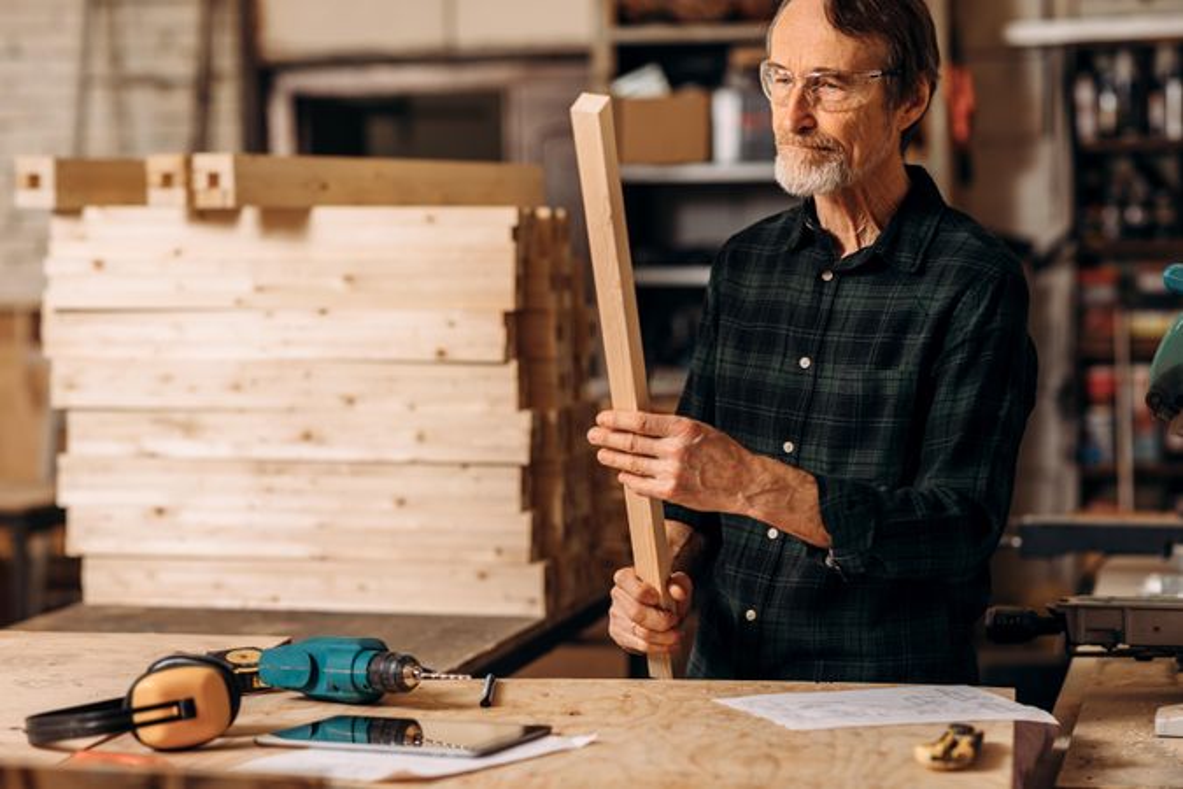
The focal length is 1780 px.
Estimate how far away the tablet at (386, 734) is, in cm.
200.0
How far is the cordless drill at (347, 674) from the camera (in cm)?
221.7
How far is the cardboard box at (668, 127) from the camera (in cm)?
472.3
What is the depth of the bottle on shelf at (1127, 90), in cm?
729.7
